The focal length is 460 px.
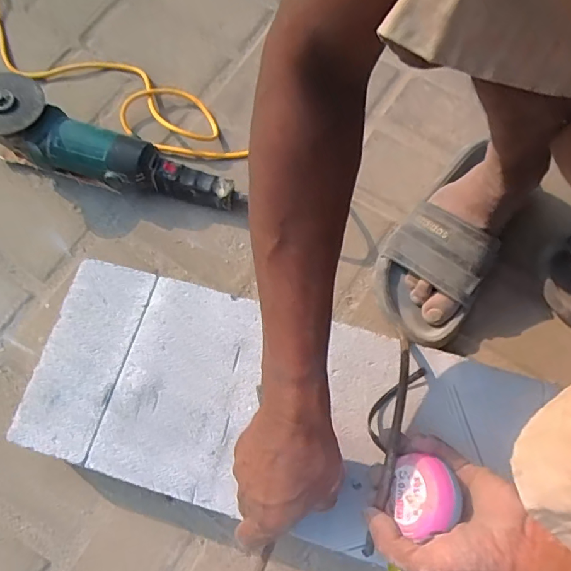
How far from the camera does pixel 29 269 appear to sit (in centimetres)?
56.4

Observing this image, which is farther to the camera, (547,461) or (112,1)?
(112,1)

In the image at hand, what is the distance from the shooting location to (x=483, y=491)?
1.188 feet

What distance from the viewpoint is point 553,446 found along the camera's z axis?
0.215m

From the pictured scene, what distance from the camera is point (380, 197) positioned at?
584mm

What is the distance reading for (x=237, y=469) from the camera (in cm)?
37.0

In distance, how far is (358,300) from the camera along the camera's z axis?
571 mm

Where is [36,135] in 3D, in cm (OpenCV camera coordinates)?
(-29.4, -17.6, 53.9)

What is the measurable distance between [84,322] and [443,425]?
37.3 centimetres

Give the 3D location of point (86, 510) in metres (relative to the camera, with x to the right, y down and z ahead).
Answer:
(-0.210, 0.237, 0.480)

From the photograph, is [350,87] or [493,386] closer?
[350,87]

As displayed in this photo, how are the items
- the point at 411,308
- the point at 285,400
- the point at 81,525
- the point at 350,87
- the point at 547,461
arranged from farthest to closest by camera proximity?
the point at 411,308, the point at 81,525, the point at 285,400, the point at 350,87, the point at 547,461

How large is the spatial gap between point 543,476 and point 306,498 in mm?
175

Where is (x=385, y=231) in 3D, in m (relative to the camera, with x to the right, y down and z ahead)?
(0.126, -0.068, 0.595)

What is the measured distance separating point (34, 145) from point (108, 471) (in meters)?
0.383

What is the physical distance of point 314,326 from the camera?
12.63 inches

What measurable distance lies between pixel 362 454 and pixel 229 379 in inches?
5.77

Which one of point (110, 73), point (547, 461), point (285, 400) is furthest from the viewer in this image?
point (110, 73)

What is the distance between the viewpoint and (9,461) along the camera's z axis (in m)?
0.487

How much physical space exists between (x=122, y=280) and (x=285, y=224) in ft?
0.831

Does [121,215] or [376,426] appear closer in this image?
[376,426]

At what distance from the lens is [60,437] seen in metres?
0.434

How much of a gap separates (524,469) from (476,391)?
0.799ft
